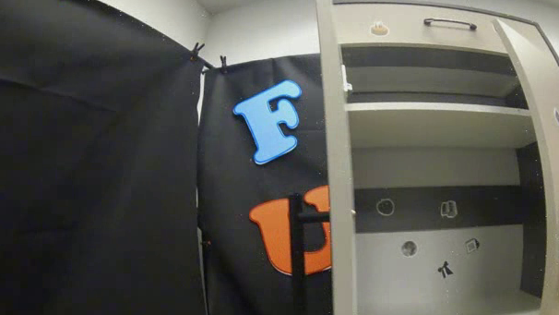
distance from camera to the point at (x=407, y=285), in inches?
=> Its depth is about 22.5 in.
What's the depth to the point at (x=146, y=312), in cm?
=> It's 70.1 cm away.
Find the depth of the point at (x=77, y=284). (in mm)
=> 551 mm or so.
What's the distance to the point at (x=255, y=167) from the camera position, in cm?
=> It's roughly 107.1 cm from the lens.
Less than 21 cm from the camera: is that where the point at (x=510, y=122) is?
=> No.
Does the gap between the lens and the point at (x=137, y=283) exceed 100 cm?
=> No.
